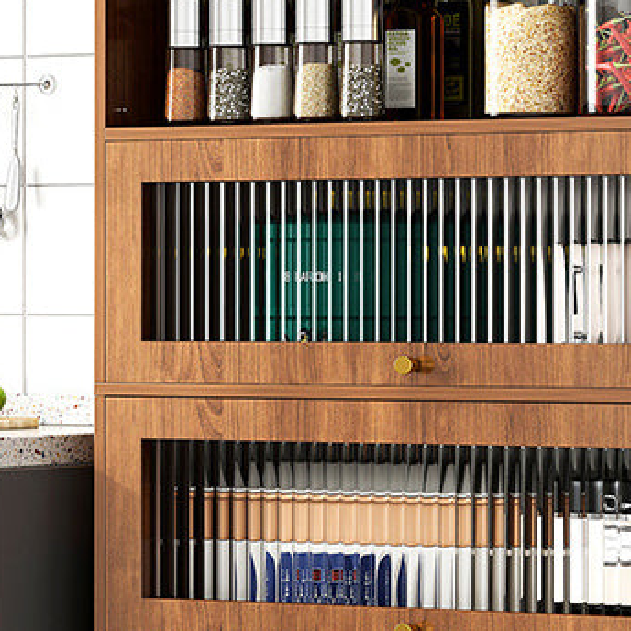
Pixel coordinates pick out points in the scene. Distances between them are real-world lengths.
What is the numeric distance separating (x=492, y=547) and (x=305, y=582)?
1.08 feet

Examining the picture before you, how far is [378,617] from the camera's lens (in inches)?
243

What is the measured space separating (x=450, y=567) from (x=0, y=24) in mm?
1726

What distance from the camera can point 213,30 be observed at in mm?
6440

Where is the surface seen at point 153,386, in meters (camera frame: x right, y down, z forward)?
(-0.25, 0.11, 6.41)

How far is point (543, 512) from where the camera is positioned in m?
6.08

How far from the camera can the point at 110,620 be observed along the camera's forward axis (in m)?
6.44

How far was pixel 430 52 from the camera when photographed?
20.8 feet

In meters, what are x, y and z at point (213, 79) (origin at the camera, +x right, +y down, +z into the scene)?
(-0.15, -0.36, 6.43)

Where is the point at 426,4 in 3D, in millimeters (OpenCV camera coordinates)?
(167, -467, 6342)

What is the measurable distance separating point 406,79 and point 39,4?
129cm

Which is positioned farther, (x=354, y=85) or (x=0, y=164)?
(x=0, y=164)

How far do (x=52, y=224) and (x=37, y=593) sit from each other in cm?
106

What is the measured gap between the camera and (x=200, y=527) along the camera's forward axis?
21.0ft

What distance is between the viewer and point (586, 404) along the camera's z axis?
596 cm

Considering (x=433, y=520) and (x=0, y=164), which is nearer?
(x=433, y=520)

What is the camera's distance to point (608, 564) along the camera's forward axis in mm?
5983

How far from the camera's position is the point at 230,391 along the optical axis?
6.32 m

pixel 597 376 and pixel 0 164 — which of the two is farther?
pixel 0 164

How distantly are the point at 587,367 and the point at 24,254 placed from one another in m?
1.72

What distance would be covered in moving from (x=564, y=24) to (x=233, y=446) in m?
0.84
